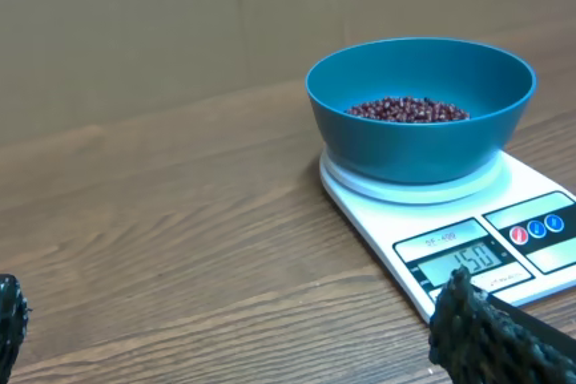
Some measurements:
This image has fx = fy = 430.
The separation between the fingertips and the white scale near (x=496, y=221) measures 28cm.
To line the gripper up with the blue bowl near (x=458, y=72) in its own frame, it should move 20cm to the right and 4cm down.
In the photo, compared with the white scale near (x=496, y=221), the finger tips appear lower.
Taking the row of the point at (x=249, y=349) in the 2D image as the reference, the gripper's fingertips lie above it.
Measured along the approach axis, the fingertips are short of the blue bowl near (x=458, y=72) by 31cm.
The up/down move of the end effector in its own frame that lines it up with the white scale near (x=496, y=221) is 11cm down.
